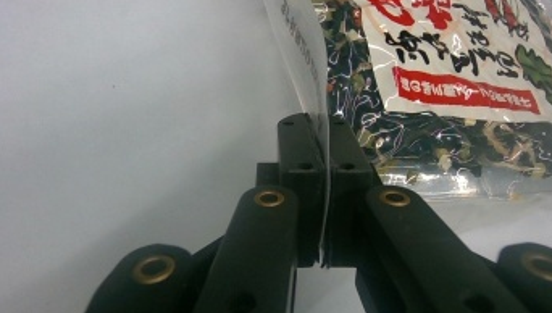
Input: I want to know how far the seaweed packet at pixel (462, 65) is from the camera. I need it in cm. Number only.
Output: 14.7
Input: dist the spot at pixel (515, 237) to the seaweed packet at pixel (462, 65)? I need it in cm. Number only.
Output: 7.5
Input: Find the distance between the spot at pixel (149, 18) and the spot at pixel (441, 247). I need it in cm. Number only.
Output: 12.4
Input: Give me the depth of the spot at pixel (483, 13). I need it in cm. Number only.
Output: 17.3
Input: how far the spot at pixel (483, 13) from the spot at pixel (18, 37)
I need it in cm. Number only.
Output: 20.0
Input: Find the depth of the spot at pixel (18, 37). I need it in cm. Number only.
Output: 11.3
